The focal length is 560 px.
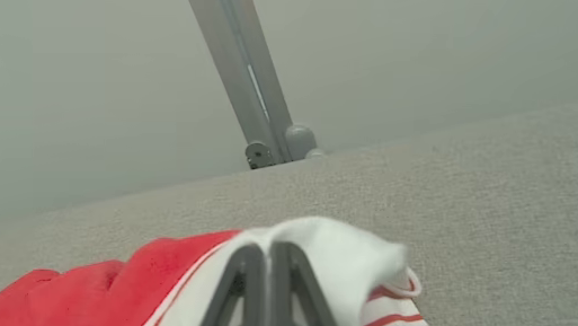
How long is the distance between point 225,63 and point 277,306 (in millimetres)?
675

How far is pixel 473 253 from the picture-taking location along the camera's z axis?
0.320m

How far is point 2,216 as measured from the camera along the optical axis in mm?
922

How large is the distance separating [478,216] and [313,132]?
1.512 feet

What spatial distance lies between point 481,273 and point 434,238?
0.131ft

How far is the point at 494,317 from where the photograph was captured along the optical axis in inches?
11.03

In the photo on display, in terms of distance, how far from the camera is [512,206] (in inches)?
13.66

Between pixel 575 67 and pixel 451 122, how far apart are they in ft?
0.511

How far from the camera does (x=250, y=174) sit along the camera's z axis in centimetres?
47.7

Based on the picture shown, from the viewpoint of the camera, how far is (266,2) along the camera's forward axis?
697mm

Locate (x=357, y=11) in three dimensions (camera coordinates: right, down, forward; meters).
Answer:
(0.081, -0.180, 0.693)

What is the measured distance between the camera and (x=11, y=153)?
2.768 feet

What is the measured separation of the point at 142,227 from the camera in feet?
1.457

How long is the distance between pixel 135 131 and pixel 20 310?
54.1 centimetres

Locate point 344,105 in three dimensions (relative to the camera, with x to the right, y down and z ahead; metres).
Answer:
(0.073, -0.075, 0.766)

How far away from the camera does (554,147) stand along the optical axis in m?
0.393

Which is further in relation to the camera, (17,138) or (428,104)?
(17,138)

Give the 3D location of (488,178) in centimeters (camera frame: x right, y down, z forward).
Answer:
(13.1, 1.2, 37.8)

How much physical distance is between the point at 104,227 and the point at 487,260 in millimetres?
308
